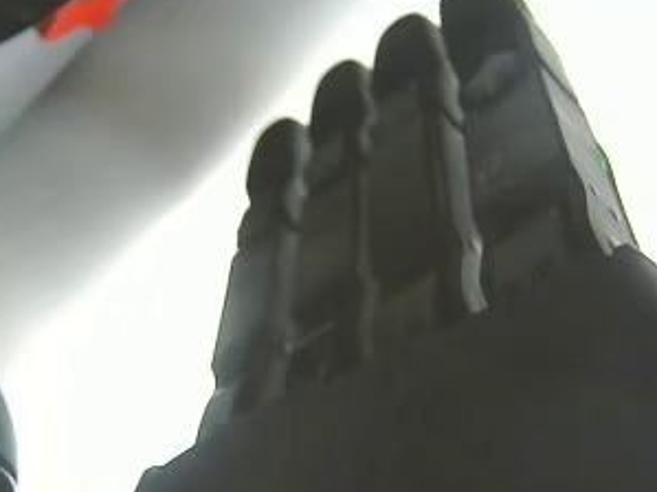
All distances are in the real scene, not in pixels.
1. Length of the straight line joining point (82, 394) and point (60, 462)?
roughly 0.055 metres
2. Give me the range from the camera to point (60, 462).
Its depth is about 0.499 metres.
3. What depth would a depth sensor at the camera report for point (154, 183)?
0.462 metres, roughly.
4. How far apart, point to point, are point (238, 34) and point (348, 5)?
The distance is about 0.068 metres.
5. How far does the camera sit from point (238, 34)?
I'd say 0.438 metres.
6. Estimate, in the real 3D scene, the distance from point (172, 345) to point (319, 29).
It comes to 0.225 metres.
7. Quick one: depth of point (82, 394)?
Around 0.491 metres.
